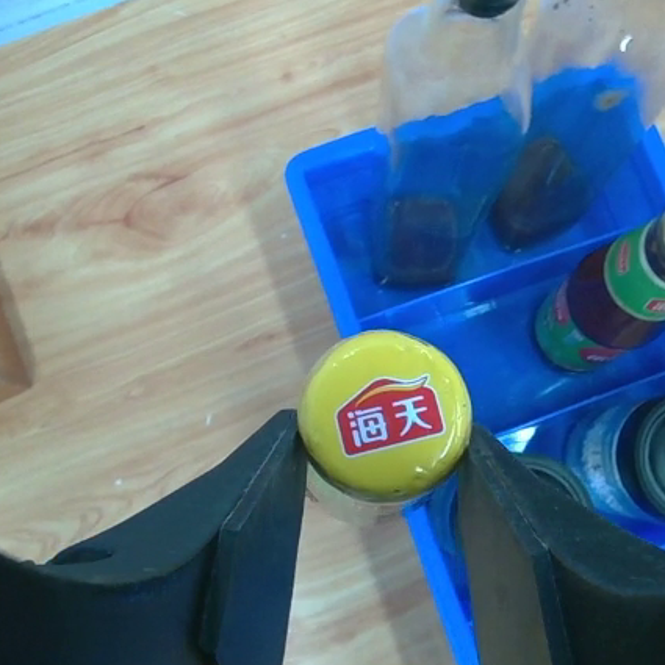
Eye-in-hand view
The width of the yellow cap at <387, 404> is 0.03 meters.
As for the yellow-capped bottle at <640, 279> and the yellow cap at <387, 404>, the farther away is the yellow-capped bottle.
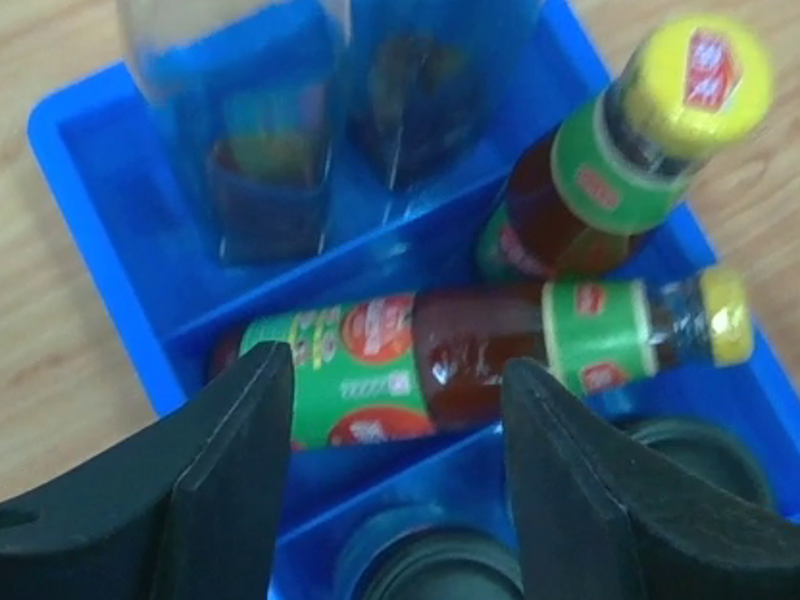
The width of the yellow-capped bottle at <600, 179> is 0.04 meters.
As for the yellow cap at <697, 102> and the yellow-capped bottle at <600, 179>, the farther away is the yellow-capped bottle.
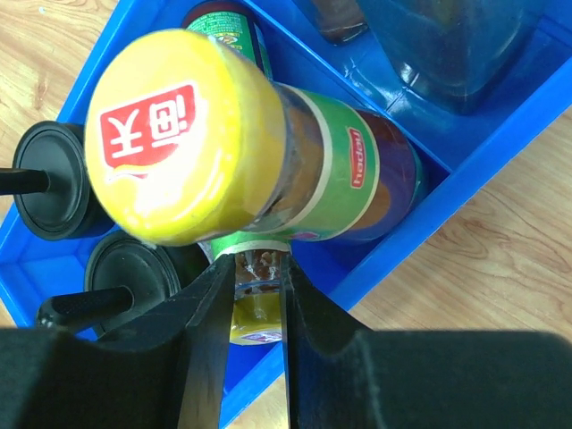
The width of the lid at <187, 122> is 0.05 meters.
